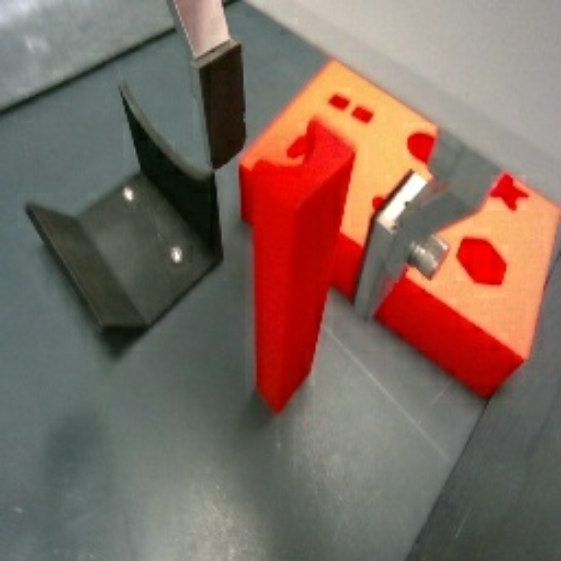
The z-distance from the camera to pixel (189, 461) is 22.5 cm.
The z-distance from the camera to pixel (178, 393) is 24.5 cm.
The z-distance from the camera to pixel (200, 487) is 21.8 cm.
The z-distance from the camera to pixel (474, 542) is 18.3 cm.
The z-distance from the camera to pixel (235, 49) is 12.8 cm.
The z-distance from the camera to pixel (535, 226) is 26.0 cm.
